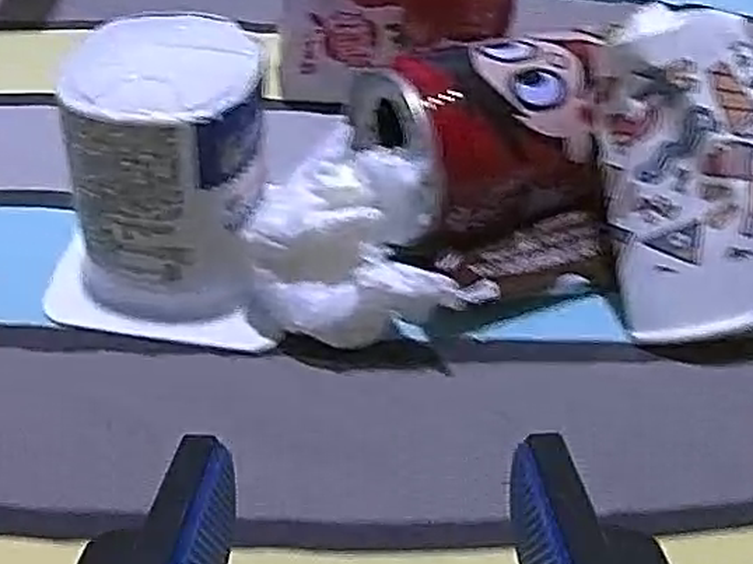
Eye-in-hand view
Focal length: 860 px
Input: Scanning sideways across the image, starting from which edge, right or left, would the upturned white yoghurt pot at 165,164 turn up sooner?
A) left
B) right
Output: A
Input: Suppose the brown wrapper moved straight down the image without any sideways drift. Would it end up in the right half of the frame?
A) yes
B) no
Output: A
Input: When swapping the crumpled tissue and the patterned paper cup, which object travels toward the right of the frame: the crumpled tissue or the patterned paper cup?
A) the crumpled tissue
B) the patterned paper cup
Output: A
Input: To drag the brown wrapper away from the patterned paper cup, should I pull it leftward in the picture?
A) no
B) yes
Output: B
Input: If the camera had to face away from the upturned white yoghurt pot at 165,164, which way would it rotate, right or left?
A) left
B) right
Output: B
